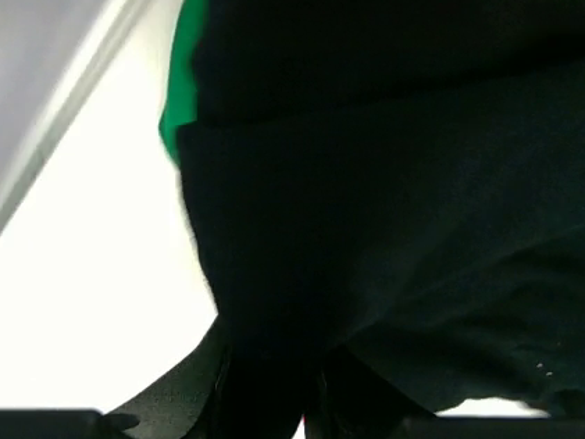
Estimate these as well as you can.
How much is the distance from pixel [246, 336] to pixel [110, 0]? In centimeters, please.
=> 24.1 cm
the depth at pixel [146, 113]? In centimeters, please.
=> 29.3 cm
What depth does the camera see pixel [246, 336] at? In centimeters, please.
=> 11.6 cm
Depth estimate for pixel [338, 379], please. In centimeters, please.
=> 9.2 cm
